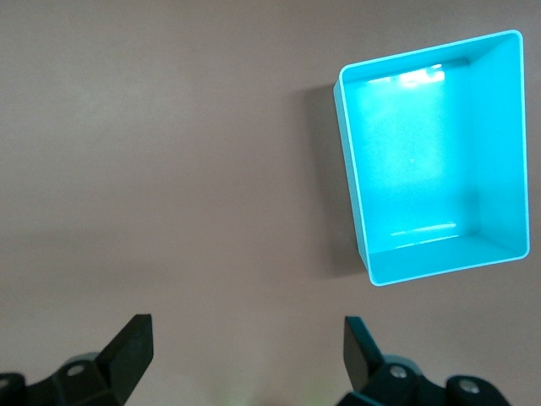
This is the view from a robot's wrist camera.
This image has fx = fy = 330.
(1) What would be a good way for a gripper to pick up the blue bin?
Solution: Pinch one of its side walls
(2) Tell me the distance from the viewpoint to the spot at [331, 136]. Roughly is fine.
Solution: 55 cm.
(3) Please report the distance between the lens and the bin @ [423, 160]. Roughly is fine.
Solution: 55 cm.
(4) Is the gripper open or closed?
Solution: The gripper is open.
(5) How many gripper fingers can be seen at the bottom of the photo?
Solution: There are two gripper fingers.
